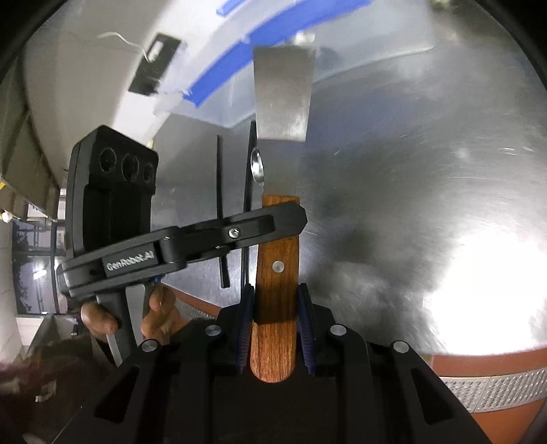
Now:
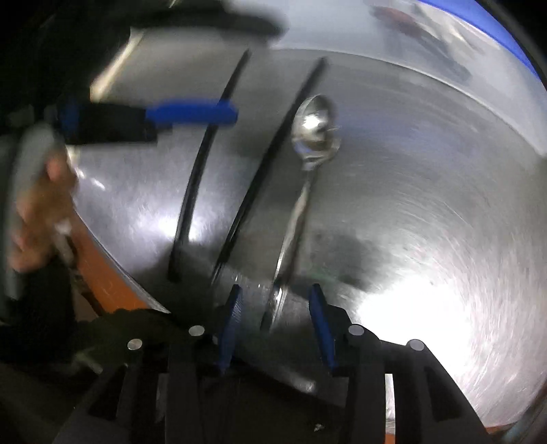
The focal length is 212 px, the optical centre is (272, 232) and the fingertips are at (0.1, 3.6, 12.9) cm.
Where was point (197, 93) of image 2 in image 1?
[204, 174]
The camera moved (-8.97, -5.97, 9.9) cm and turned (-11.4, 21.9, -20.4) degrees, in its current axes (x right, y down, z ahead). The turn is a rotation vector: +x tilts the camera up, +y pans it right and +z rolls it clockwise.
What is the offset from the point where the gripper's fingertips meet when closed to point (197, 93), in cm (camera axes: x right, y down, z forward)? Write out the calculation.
In image 1: (204, 174)
Lens distortion: too large to triangulate
Depth by eye ~ 20.5 cm
Right of the camera ~ -9.2 cm
Down from the camera ~ -17.0 cm
From the fingertips = (right, down, depth) - fingertips = (-9.2, -17.0, 20.5) - (0.1, 3.6, 12.9) = (-9.3, -20.6, 7.6) cm
Between the fingers? no
